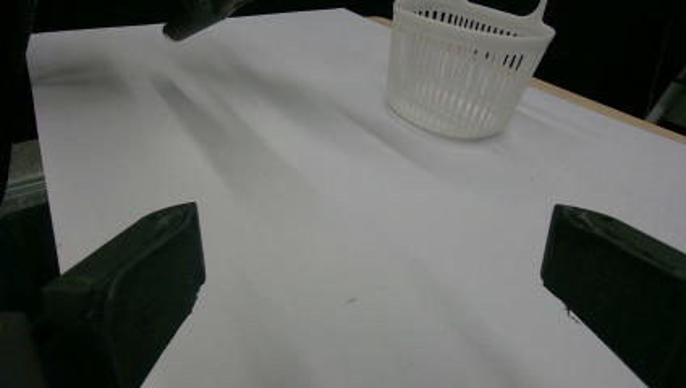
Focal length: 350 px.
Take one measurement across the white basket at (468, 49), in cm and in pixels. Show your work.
True size ≈ 12.6 cm
Edges: (389, 69), (534, 69)
Apparent size = 534 - 389 = 145 px
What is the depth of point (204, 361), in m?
0.158
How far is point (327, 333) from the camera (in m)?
0.173
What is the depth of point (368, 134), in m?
0.326
